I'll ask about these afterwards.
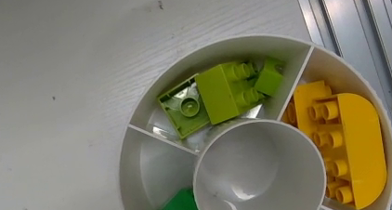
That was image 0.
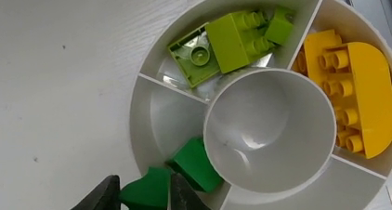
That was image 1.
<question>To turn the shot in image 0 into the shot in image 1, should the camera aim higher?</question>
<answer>No.</answer>
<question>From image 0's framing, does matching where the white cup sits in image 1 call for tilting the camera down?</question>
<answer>Yes.</answer>
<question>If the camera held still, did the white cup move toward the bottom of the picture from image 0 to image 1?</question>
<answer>No.</answer>
